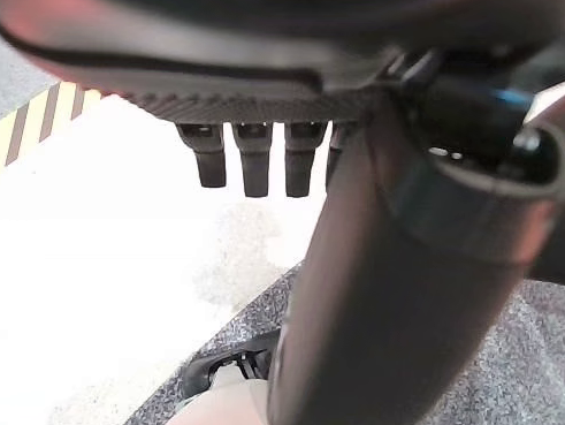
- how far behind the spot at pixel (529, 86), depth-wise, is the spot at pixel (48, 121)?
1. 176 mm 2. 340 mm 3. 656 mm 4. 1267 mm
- 3
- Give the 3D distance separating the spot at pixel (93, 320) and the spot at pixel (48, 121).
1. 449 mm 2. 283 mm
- 1
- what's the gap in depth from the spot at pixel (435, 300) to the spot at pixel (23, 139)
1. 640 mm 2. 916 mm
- 1
